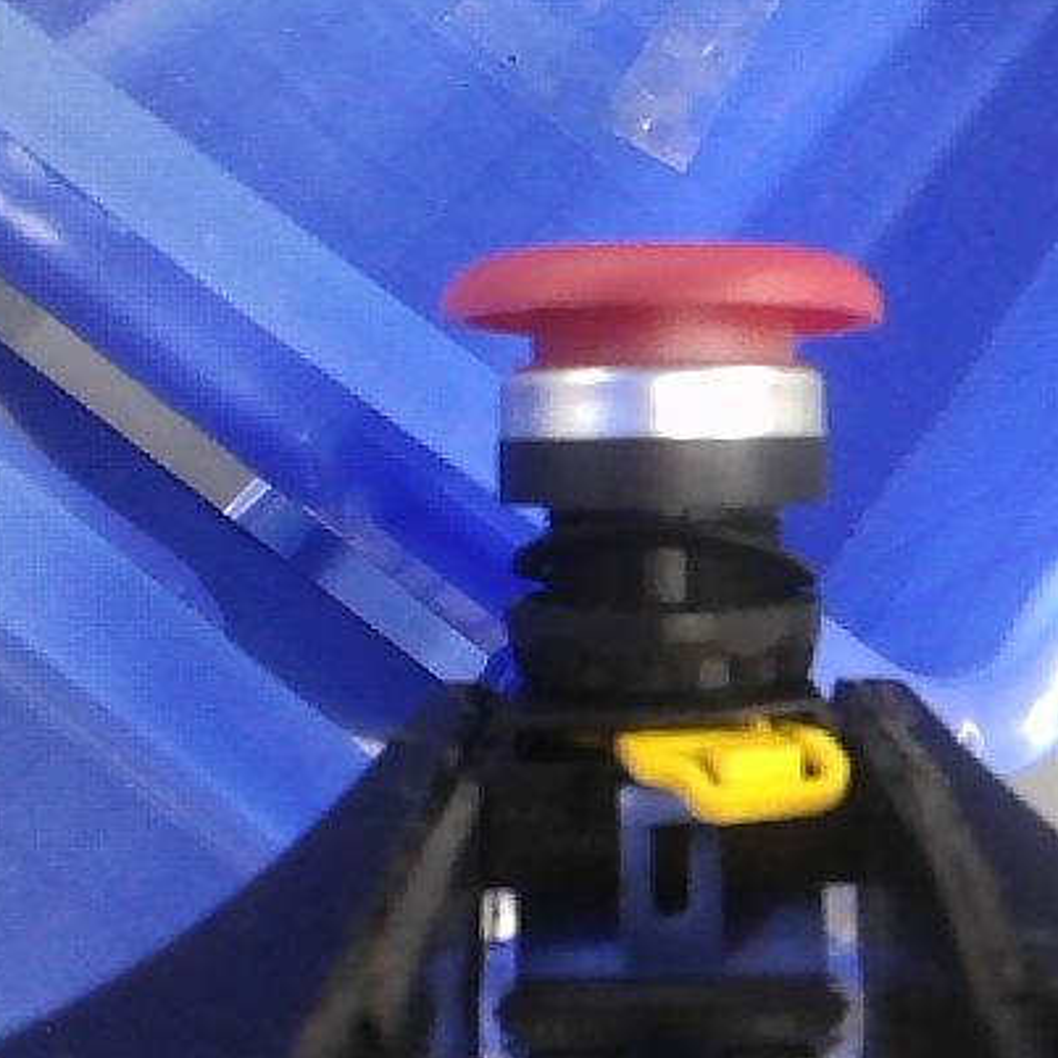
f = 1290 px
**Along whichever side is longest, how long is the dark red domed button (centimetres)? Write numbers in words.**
four centimetres

